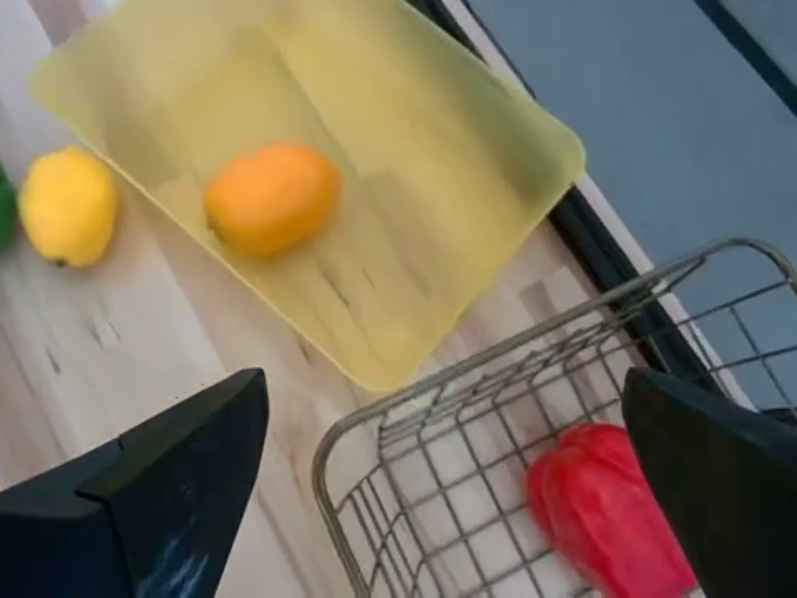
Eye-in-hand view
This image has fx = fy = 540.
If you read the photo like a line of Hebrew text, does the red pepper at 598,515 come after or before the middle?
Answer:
before
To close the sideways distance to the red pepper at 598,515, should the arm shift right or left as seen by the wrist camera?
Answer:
right
